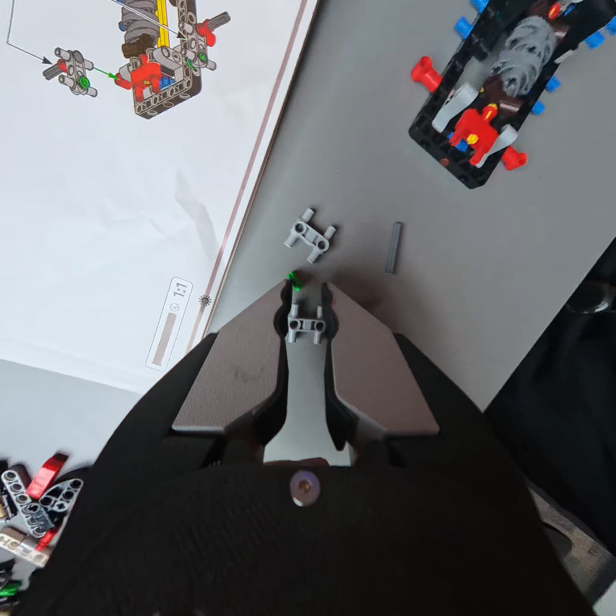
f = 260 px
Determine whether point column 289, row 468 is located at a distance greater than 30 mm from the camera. yes
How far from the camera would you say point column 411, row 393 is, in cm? 7.3 cm
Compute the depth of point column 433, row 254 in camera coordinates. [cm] 16.9 cm
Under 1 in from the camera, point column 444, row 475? no
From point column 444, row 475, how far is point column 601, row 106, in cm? 25.9 cm
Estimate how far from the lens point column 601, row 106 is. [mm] 169 mm
